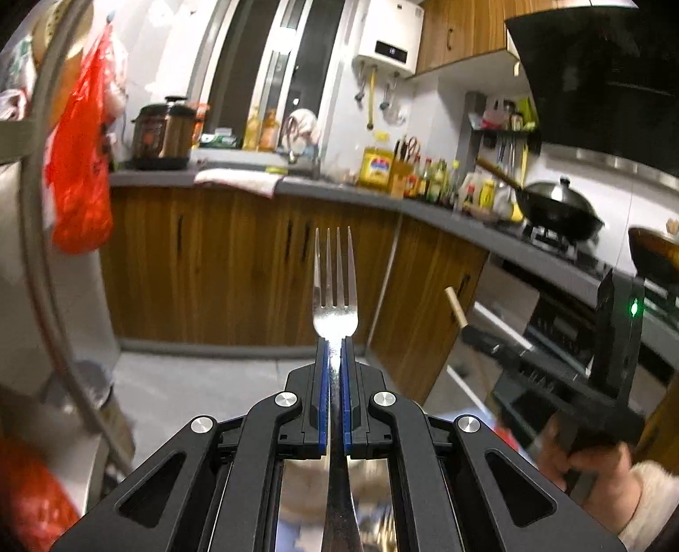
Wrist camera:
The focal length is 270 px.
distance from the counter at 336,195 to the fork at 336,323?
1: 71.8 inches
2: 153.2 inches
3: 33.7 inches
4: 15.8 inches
3
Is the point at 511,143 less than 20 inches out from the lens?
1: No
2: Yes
1
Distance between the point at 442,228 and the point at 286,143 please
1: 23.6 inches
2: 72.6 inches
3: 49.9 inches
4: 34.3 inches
4
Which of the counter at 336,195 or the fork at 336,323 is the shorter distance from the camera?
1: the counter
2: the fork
2
